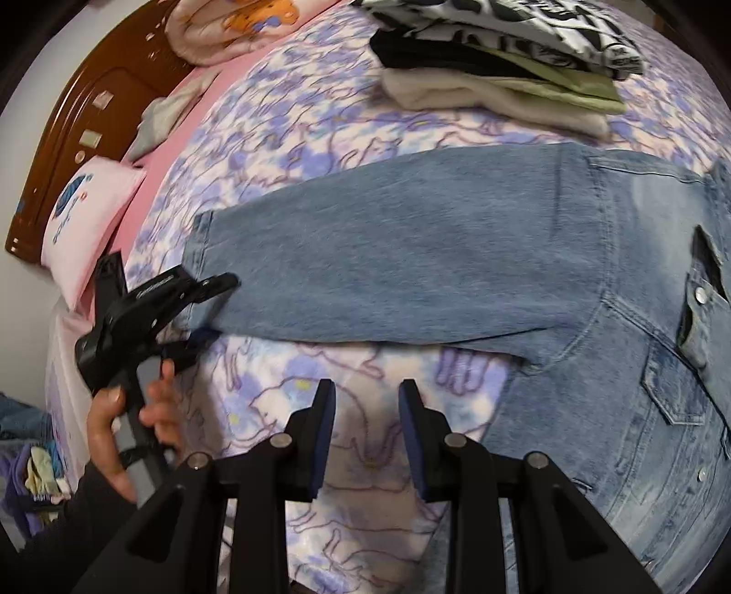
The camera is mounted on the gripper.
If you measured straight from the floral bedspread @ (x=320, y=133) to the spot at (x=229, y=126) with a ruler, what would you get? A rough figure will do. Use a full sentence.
From the floral bedspread @ (x=320, y=133) to the spot at (x=229, y=126) it is 0.22 meters.

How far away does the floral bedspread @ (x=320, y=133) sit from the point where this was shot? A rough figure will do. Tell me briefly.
The depth of the floral bedspread @ (x=320, y=133) is 0.29 meters.

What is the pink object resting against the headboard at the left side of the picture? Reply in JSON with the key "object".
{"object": "pillow"}

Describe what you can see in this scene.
A blue denim jacket is spread out on a bed with a purple, blue and cream patterned cover, and a stack of folded fabric items sits above it. Your two black gripper fingers are at the bottom, while on the left a hand holds another black gripper at the end of the jacket's sleeve. A brown headboard and a pink pillow are visible on the left.

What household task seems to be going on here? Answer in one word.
Folding

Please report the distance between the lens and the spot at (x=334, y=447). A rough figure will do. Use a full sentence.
The camera's distance to the spot at (x=334, y=447) comes out to 0.22 meters.

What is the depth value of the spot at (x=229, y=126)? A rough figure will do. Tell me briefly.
The spot at (x=229, y=126) is at a depth of 0.36 meters.

